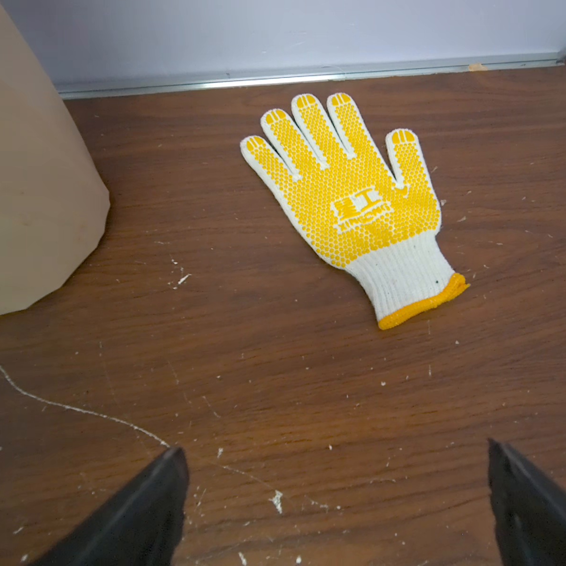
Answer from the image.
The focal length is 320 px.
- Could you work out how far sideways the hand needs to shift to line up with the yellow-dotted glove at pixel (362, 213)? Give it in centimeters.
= right: 2.7
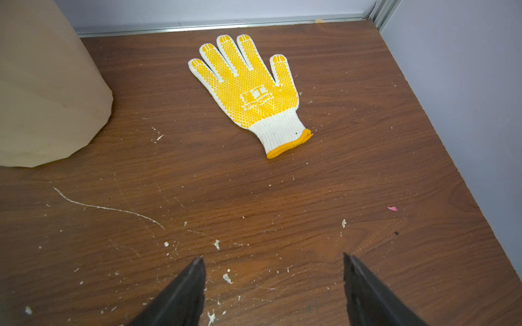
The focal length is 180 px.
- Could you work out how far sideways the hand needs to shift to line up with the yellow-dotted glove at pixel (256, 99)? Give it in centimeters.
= left: 2.2
